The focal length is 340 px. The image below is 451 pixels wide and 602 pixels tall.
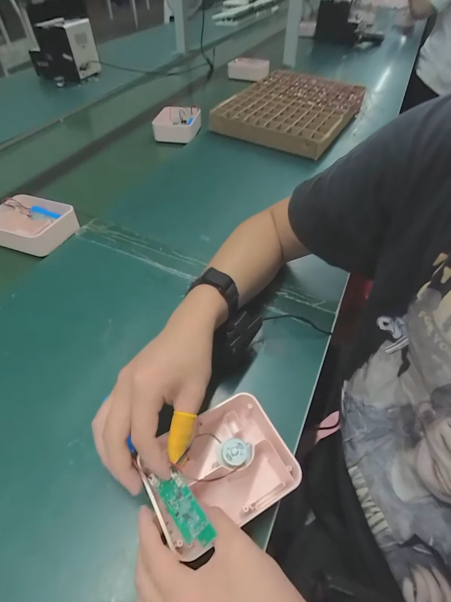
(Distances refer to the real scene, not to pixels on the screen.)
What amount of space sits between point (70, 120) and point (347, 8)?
4.498ft

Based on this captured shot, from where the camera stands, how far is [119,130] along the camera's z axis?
83.5cm

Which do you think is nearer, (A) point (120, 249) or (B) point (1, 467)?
(B) point (1, 467)

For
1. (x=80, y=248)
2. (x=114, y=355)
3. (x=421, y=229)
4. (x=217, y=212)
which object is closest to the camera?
(x=421, y=229)

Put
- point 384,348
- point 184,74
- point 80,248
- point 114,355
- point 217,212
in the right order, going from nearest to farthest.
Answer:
point 384,348 → point 114,355 → point 80,248 → point 217,212 → point 184,74

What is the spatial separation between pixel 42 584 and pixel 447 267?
22.50 inches

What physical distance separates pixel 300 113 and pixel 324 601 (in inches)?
35.54

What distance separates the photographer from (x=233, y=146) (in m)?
0.812

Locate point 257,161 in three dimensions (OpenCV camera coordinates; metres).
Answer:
(0.077, -0.336, 0.824)

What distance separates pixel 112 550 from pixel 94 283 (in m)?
0.377

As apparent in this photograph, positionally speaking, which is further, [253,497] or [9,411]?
[9,411]

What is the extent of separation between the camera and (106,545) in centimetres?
47.7

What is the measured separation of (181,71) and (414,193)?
1256 mm

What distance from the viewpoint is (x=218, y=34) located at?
4.948 ft

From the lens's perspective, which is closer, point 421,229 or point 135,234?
point 421,229

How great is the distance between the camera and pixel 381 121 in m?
0.926

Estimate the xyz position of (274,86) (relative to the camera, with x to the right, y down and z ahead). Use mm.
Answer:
(139, -605, 961)

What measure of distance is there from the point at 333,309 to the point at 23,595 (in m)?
0.522

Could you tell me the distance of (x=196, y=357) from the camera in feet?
0.999

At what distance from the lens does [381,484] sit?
389 mm

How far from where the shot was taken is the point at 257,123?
800 millimetres

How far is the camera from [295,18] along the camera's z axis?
3.652 ft

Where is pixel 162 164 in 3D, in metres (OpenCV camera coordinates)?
(-0.146, -0.316, 0.792)
